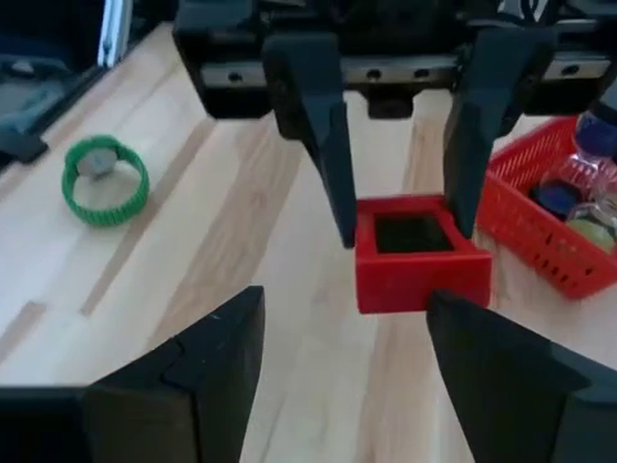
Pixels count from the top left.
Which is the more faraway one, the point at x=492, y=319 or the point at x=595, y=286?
point at x=595, y=286

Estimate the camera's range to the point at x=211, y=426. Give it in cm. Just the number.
6.7

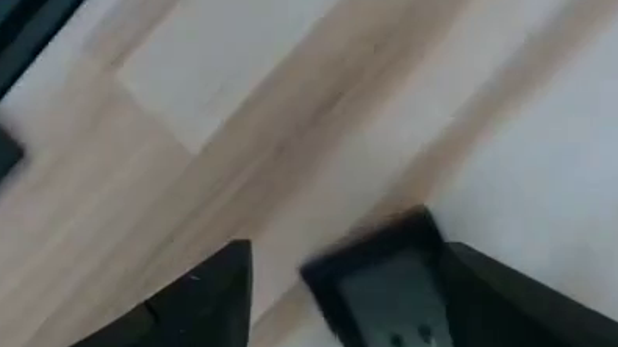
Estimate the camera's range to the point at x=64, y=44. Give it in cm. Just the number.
13.9

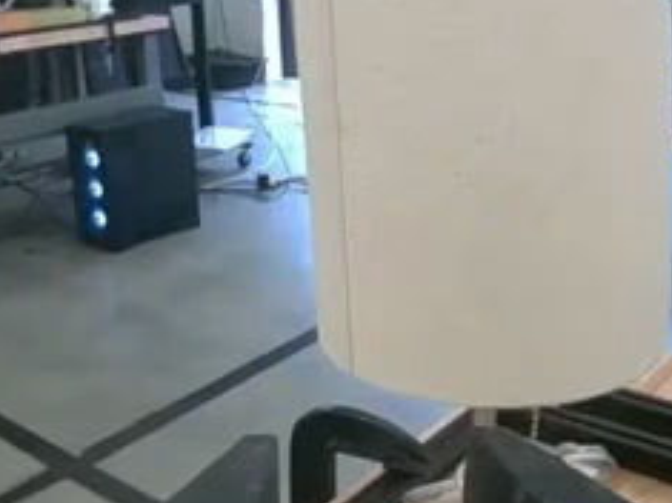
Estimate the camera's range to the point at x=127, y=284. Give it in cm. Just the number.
332.7

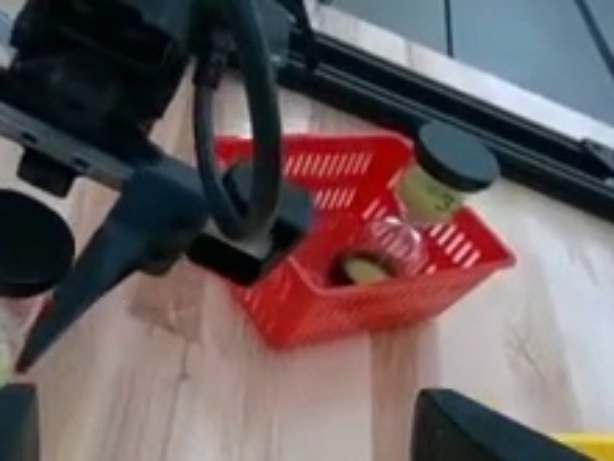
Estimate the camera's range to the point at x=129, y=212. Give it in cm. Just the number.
29.2

